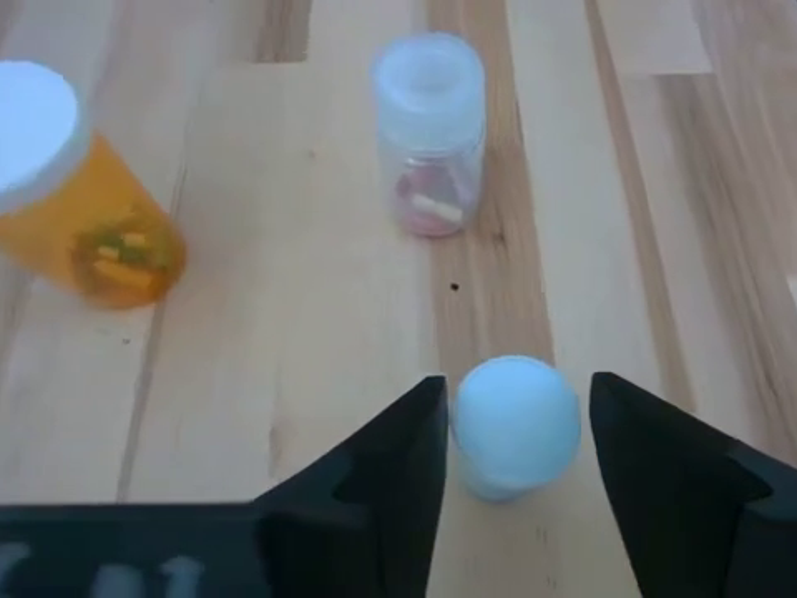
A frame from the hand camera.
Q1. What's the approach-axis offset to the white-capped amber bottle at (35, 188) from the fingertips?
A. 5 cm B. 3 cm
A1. B

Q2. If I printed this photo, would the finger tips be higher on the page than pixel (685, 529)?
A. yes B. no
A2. A

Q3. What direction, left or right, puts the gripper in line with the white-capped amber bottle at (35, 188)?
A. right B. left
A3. B

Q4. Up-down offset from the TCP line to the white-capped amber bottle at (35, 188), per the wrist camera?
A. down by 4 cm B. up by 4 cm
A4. B

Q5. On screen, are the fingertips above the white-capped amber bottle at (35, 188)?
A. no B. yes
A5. A

